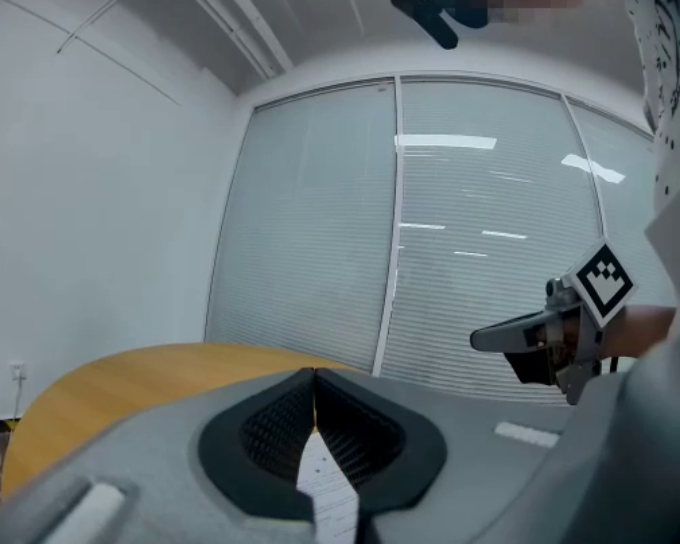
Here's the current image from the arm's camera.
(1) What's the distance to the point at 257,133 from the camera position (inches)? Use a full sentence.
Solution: The camera sees the point at 257,133 at a depth of 50.0 inches.
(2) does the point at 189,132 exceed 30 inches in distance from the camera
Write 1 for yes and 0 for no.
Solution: 1
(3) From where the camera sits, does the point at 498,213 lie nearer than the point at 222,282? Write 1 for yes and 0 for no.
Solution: 1
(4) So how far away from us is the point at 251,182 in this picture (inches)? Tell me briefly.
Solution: The depth of the point at 251,182 is 47.6 inches.
